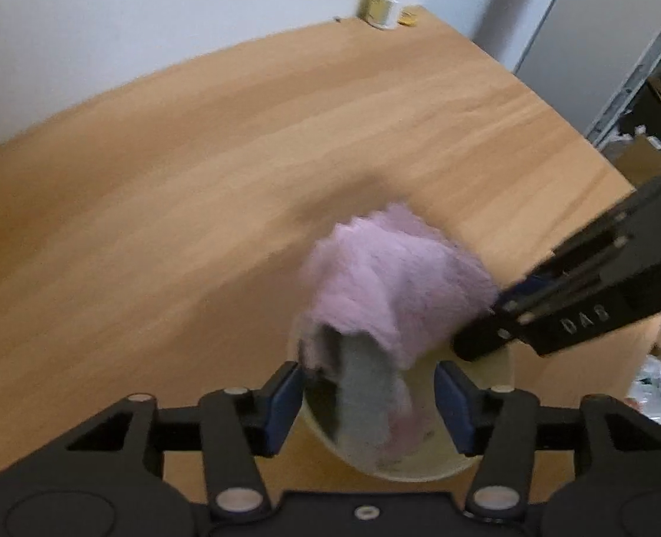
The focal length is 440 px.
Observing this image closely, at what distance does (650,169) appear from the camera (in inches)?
41.54

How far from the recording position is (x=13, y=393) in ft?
0.76

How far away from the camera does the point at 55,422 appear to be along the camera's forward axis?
0.754 ft

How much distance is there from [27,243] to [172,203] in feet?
0.39

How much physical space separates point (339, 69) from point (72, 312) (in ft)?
1.15

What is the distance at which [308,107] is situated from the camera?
1.333 ft

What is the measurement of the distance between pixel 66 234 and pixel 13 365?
4.09 inches

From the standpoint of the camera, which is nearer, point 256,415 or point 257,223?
point 256,415

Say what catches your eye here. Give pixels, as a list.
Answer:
- cream bowl (417, 472)

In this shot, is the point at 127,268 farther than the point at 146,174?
No

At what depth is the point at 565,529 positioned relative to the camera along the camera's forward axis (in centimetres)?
4.8

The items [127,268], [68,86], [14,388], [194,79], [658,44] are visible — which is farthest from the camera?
[658,44]

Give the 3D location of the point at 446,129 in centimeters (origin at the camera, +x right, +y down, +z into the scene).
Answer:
(11.6, -14.2, 43.2)

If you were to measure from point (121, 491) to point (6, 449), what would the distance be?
24.1 cm

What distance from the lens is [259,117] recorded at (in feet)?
1.27

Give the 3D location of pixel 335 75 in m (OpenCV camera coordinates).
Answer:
(0.002, -0.202, 0.440)

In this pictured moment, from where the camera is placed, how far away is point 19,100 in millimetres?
301

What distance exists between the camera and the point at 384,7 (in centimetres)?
48.7
